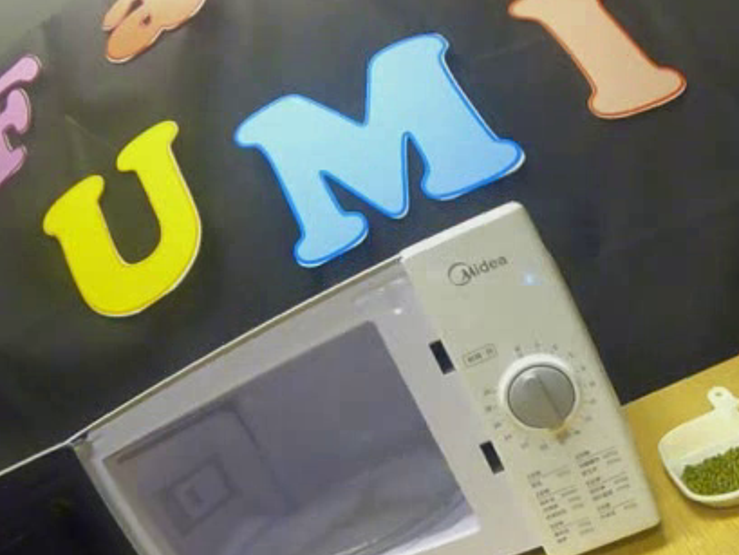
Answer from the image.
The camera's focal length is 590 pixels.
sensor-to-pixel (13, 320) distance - 36.3 inches.
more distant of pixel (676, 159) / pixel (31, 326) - Pixel (31, 326).
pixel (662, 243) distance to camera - 26.4 inches.
